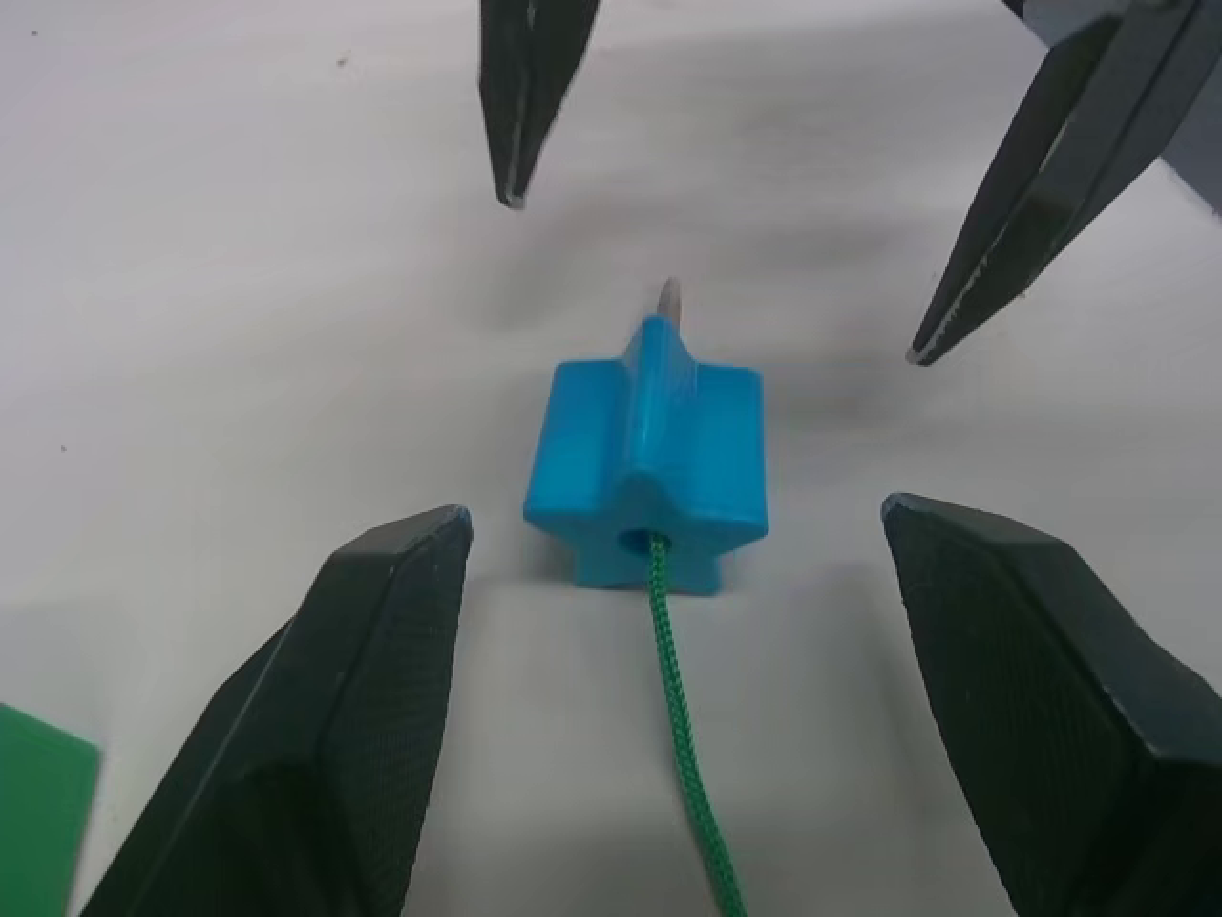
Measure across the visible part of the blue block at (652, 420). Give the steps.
True span ~ 4.0 cm
Endpoints: (640, 585), (660, 314)
Span in pixels = sqrt((660 - 640)**2 + (585 - 314)**2) = 272 px
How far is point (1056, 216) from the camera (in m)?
0.098
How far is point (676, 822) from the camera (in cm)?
9.4
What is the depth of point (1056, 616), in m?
0.066
